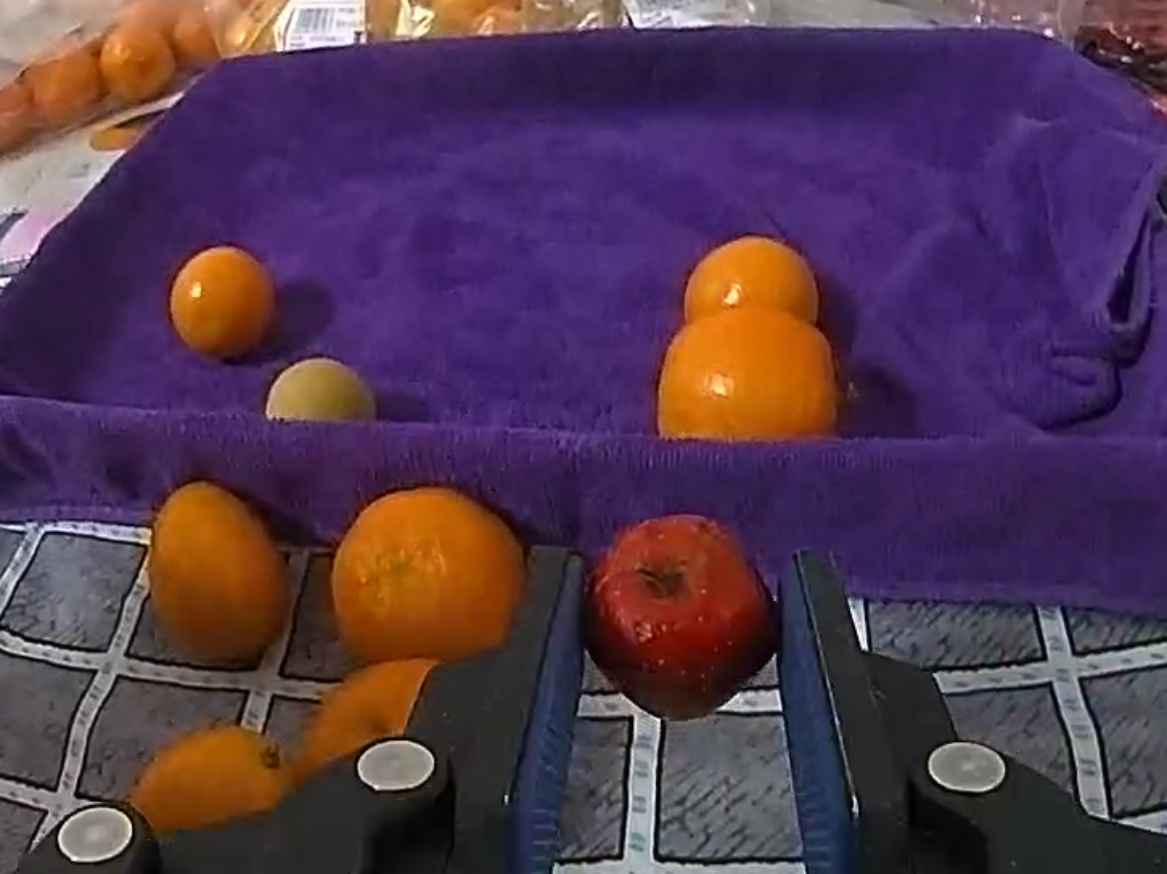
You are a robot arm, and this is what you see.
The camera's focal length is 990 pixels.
Query: If I want a cropped picture showing the yellow-green fruit seen at (319, 389) without the orange seen at (746, 368), should I cut from the left or right side?
Result: Right.
Query: Suppose the image were accidentally flipped left-to-right. On which side of centre would the yellow-green fruit seen at (319, 389) then be, right or left?
Result: Right.
